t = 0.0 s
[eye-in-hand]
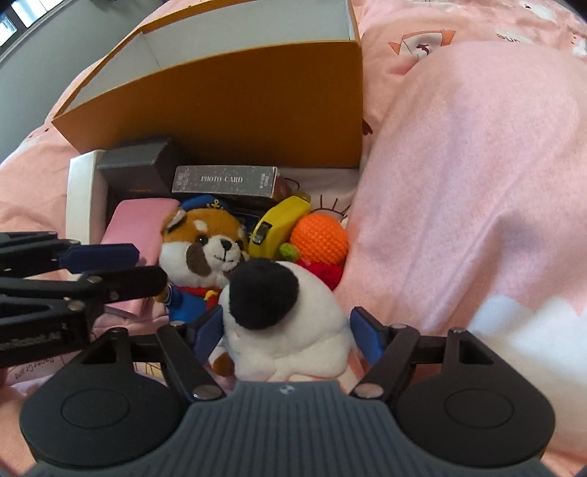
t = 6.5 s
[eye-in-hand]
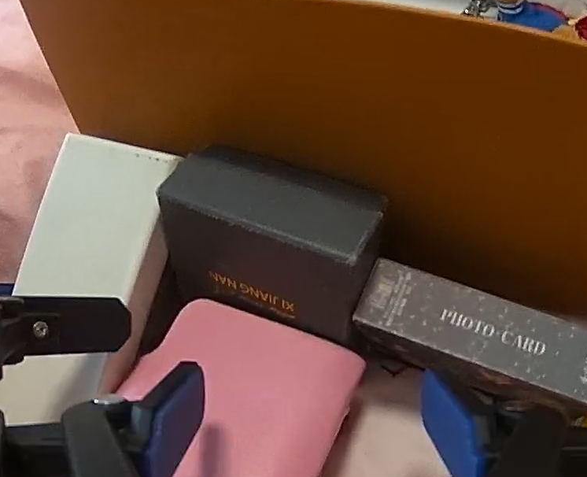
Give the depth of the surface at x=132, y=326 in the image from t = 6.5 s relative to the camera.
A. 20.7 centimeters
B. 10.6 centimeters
A
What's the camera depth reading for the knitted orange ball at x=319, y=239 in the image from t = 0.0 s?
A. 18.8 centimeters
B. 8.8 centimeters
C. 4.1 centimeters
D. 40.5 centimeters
A
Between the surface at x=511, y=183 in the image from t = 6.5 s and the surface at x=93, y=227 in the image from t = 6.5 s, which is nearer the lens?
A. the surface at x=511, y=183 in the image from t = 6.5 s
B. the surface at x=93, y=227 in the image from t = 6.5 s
A
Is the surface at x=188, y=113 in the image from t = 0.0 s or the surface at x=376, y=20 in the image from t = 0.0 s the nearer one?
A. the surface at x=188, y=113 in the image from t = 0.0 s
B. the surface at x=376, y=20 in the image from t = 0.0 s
A
